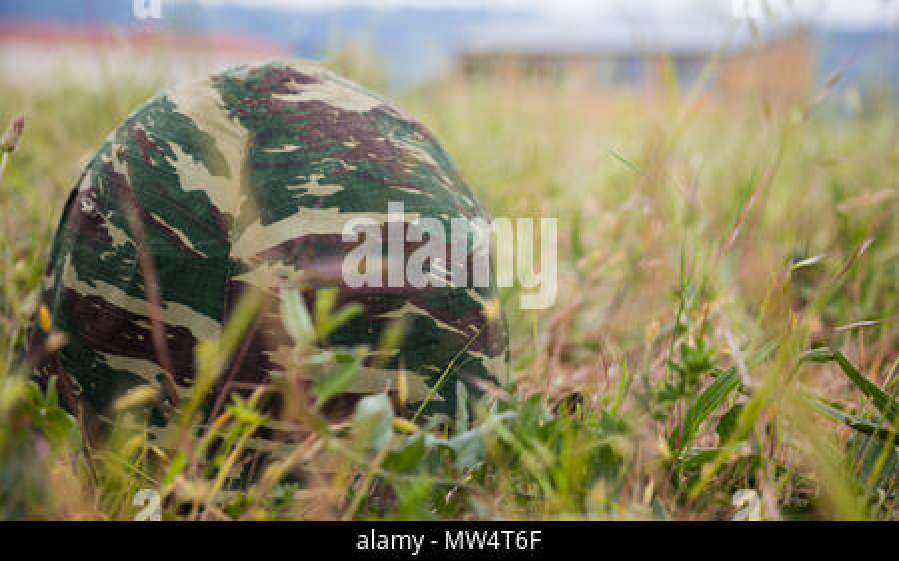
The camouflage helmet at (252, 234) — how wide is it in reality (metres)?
0.235 metres.
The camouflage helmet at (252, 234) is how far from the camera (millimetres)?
553 millimetres.
